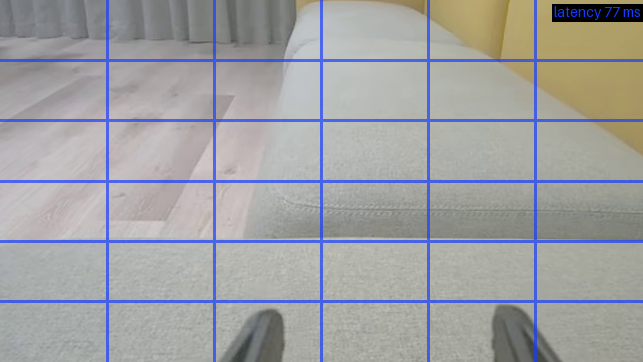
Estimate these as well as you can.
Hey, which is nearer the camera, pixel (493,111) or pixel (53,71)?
Pixel (493,111)

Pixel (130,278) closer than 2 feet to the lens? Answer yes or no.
Yes

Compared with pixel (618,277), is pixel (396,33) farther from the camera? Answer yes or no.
Yes

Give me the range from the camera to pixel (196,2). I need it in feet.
About 12.0 feet

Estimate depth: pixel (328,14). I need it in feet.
About 7.1 feet

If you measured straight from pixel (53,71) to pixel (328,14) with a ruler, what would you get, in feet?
About 4.8 feet

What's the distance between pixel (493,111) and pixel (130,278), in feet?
About 2.1 feet

